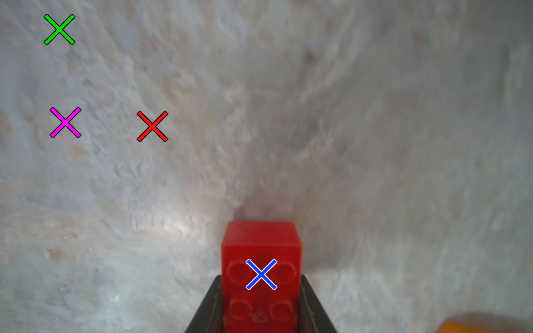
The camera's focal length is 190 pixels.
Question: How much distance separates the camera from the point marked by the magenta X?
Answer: 8.2 centimeters.

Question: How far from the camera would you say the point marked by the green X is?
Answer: 7.2 centimeters.

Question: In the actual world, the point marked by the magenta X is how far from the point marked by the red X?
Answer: 3.9 centimeters.

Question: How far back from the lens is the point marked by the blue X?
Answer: 7.3 centimeters.

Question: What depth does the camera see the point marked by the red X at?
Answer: 8.2 centimeters.

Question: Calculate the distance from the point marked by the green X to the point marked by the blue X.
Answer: 11.7 centimeters.

